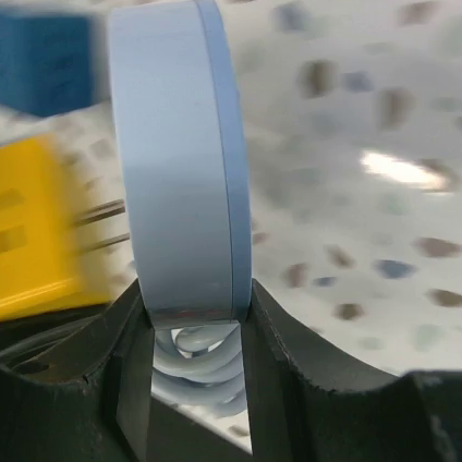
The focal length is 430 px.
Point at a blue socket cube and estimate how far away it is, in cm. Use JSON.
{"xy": [28, 50], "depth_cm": 23.7}
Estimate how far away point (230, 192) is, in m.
0.097
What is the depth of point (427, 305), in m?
0.240
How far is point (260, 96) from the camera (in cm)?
23.9
